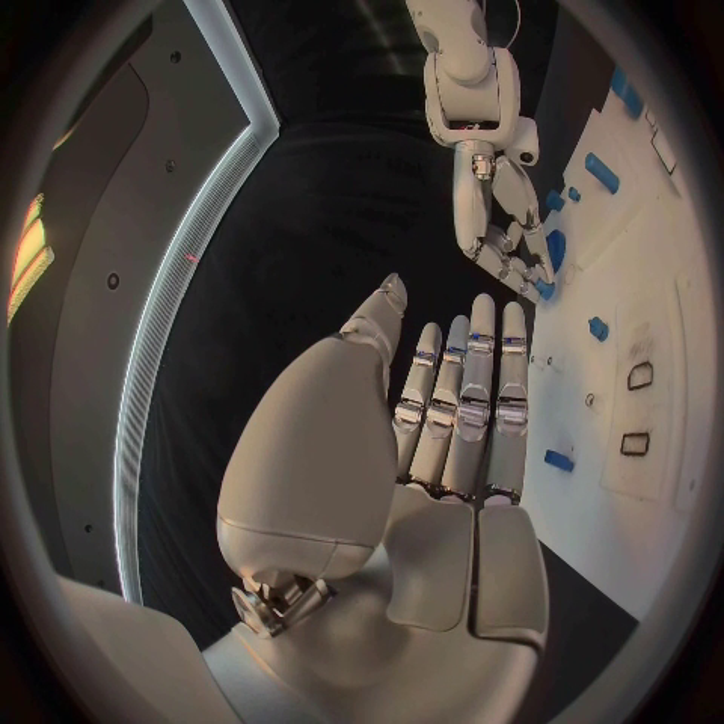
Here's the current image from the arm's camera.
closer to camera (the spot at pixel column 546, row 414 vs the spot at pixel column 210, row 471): The spot at pixel column 546, row 414
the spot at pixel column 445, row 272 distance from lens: 23.7 in
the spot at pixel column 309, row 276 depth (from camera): 28.4 in
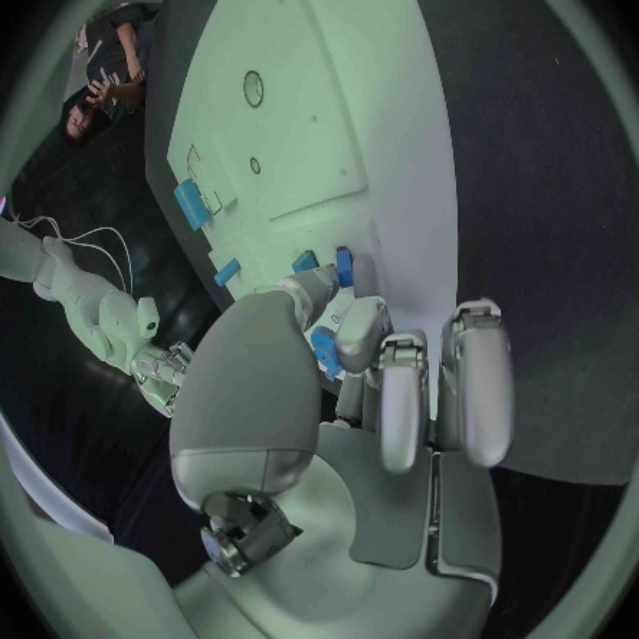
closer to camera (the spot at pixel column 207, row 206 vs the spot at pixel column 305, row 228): The spot at pixel column 305, row 228
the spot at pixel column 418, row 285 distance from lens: 4.8 in
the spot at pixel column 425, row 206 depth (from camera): 3.5 in
